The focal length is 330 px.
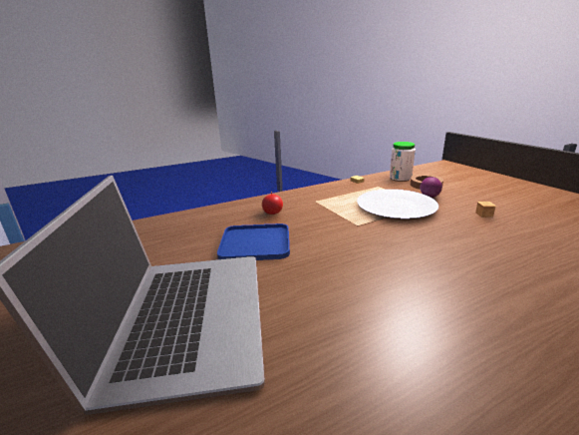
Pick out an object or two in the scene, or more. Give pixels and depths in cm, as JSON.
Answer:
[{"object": "laptop", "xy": [130, 312], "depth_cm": 57.4}, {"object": "ball", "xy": [431, 187], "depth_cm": 101.4}, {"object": "jar", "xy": [402, 161], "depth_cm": 117.5}, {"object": "plate", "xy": [398, 204], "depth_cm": 99.9}]

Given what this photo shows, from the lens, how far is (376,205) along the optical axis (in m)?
0.998

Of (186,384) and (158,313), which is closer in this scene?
(186,384)

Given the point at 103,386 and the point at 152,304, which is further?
the point at 152,304

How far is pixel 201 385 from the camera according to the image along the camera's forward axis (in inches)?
17.06

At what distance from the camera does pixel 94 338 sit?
460mm

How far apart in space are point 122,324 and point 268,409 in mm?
284

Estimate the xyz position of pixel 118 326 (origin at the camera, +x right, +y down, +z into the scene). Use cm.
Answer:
(-26.9, 17.2, 52.6)

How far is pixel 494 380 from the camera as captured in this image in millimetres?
434

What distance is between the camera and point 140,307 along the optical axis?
0.585 m

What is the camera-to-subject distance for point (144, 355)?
484 mm

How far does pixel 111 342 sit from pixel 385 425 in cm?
39.7

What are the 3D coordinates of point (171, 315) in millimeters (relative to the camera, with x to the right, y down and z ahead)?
(-197, 165, 561)

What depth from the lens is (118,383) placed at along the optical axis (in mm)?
442

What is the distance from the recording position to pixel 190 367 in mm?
460

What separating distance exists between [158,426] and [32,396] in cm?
19.0

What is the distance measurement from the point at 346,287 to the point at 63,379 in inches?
17.64
